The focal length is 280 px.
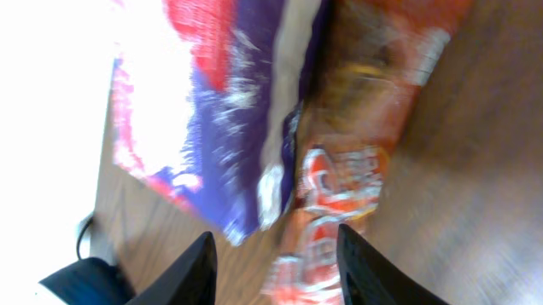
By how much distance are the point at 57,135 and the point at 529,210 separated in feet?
1.256

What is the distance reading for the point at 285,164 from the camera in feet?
0.457

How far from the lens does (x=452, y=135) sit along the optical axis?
0.111 m

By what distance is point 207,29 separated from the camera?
0.103m

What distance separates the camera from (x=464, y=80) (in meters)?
0.105

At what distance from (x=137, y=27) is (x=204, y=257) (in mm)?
109

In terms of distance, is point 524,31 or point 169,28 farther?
point 169,28

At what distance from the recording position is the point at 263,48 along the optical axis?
10.3 centimetres

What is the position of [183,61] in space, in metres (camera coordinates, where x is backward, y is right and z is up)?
(-0.113, -0.036, 0.037)

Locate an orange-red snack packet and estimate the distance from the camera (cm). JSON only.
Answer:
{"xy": [356, 170], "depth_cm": 11.8}

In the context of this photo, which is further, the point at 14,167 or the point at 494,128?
the point at 14,167

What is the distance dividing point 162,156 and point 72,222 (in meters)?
0.378

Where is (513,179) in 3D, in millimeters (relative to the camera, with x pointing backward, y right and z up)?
(-102, 89, -10)

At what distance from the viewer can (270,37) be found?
0.338ft

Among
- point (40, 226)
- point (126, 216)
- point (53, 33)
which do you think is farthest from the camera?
point (40, 226)

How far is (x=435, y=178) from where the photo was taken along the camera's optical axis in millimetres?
118

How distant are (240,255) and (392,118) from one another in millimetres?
157

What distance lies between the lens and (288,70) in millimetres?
115
